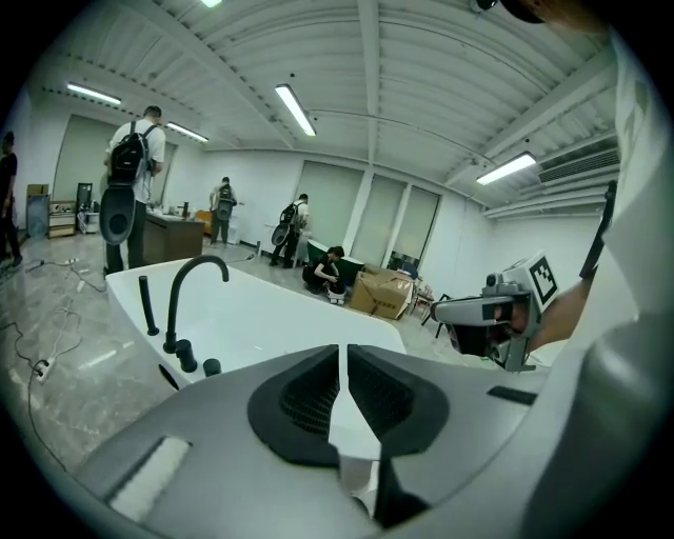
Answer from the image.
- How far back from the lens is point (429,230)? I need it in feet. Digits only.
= 11.1
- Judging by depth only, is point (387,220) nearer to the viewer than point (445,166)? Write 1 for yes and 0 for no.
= 0
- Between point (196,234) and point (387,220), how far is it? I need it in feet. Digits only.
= 11.6
